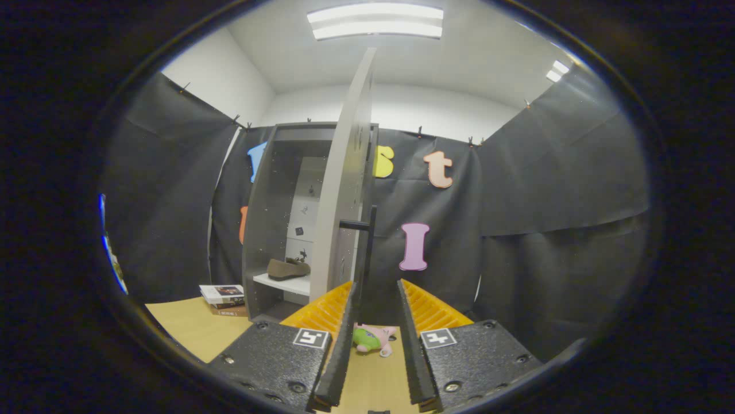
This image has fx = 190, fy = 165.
Please report the distance between the lens and the white shelf.
53.5 cm
distance camera the spot at (478, 280)
97.5 cm
Give a pixel on the grey shoe cabinet, and its distance along the optical axis in centimetres.
(269, 219), 64.6 cm
distance from camera to the spot at (510, 150)?
82.8 cm
